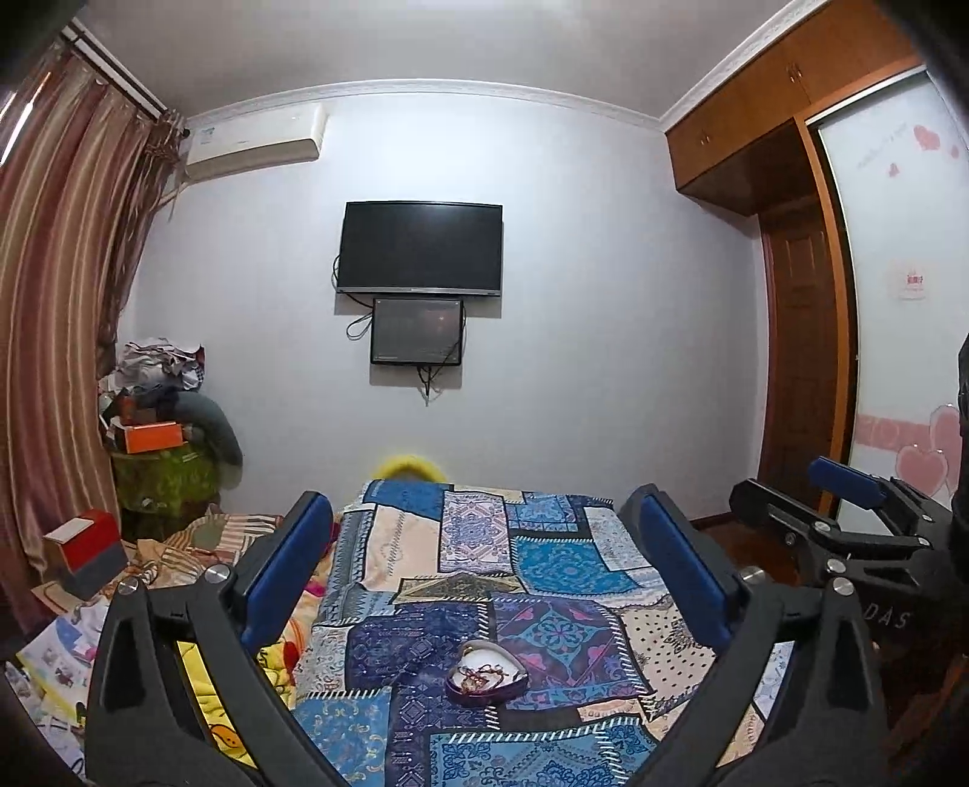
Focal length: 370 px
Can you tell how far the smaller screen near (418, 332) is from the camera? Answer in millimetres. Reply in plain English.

The camera is separated from the smaller screen near (418, 332) by 1554 millimetres.

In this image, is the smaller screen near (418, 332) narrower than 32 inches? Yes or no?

Yes.

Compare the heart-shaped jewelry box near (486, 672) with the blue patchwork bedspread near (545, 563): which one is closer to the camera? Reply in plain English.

Of the blue patchwork bedspread near (545, 563) and the heart-shaped jewelry box near (486, 672), the one nearer the lens is the heart-shaped jewelry box.

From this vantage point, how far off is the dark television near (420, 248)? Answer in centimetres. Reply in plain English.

From where the picture was taken, the dark television near (420, 248) is about 153.7 centimetres away.

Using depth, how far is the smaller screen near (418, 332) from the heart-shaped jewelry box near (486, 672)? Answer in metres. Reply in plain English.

The 3D distance between the smaller screen near (418, 332) and the heart-shaped jewelry box near (486, 672) comes to 1.363 metres.

